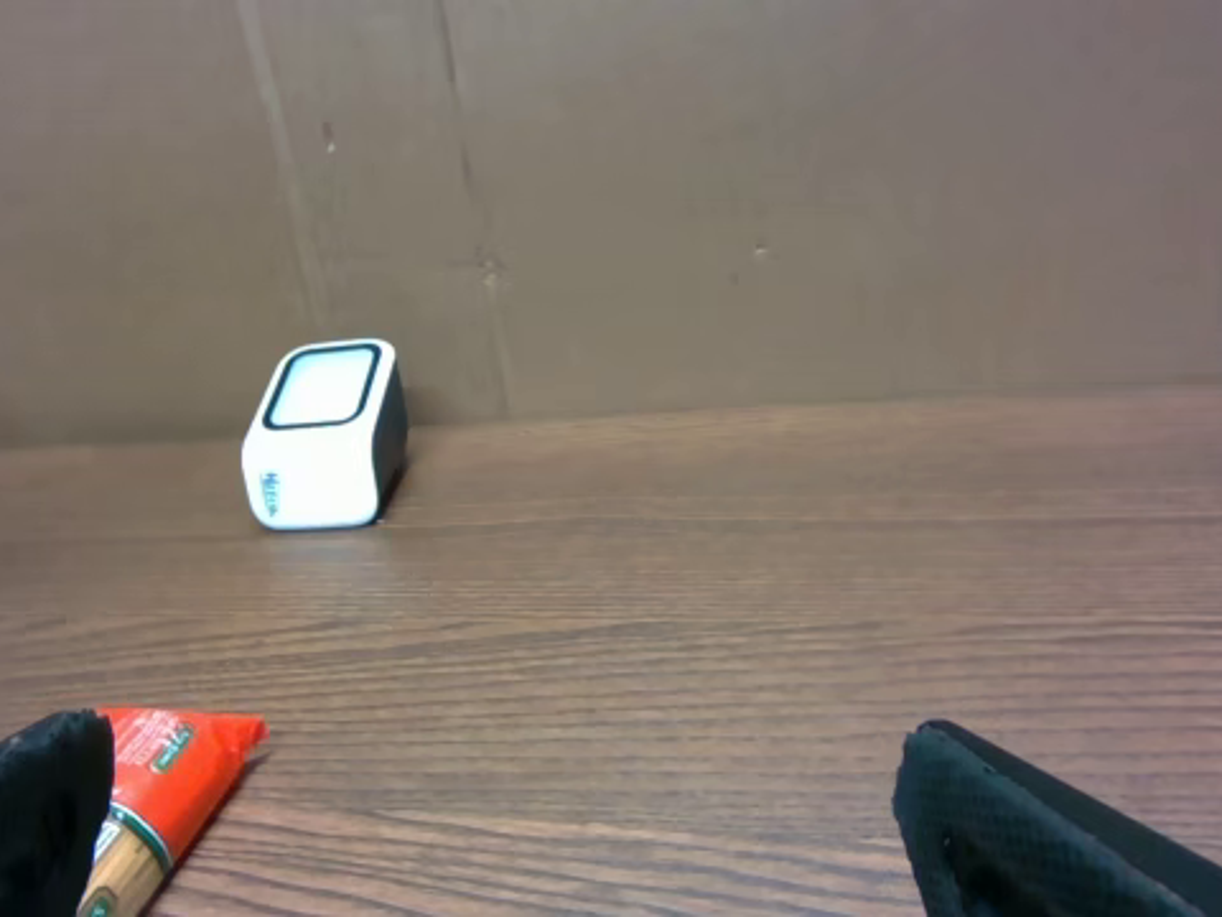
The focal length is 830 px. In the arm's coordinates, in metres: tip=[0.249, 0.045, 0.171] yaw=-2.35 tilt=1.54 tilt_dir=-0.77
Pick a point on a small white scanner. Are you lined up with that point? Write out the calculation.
Small white scanner: at (324, 444)
Going straight down, the gripper lands: below the picture
Error right in the picture ≈ -0.139 m
Error up in the picture ≈ 0.394 m
Picture right, in the arm's axes = (cos(yaw), sin(yaw)) = (cos(-2.35), sin(-2.35)) = (-0.703, -0.711)
Picture up, in the arm's axes = (-sin(yaw), cos(yaw)) = (0.711, -0.703)
Move = error right * picture right + error up * picture up = -0.139 * (-0.703, -0.711) + 0.394 * (0.711, -0.703) = (0.378, -0.178) m
Goal = tip + move = (0.249, 0.045) + (0.378, -0.178) = (0.627, -0.133) m
Length of the move = sqrt(0.378^2 + (-0.178)^2) = 0.418 m
Lined up (within 0.02 m)? 0.418 >= 0.02, so no
